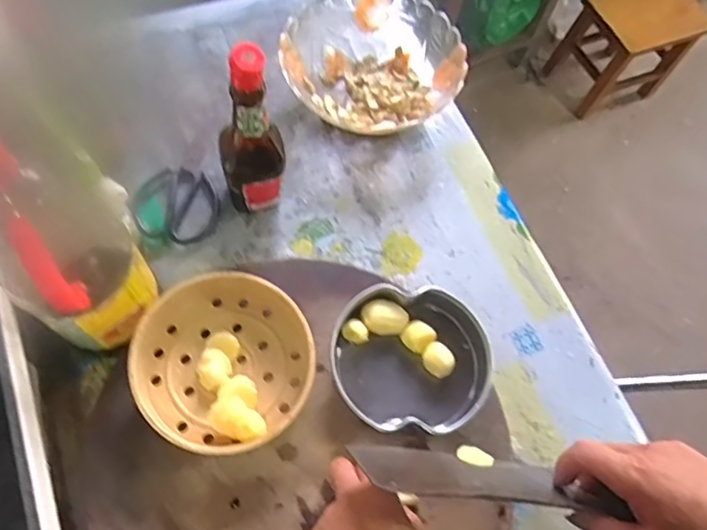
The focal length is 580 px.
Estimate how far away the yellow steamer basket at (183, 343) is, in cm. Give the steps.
Opposite edges: (127, 362), (315, 362)
Physical size ≈ 17.2 cm
Size in pixels = 315 - 127 = 188 px
Distance = focal length × physical size / size in pixels = 580 × 17.2 / 188 = 53.1 cm
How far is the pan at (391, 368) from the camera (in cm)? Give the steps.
Opposite edges: (330, 358), (492, 358)
Physical size ≈ 15.1 cm
Size in pixels = 492 - 330 = 162 px
Distance = focal length × physical size / size in pixels = 580 × 15.1 / 162 = 54.1 cm
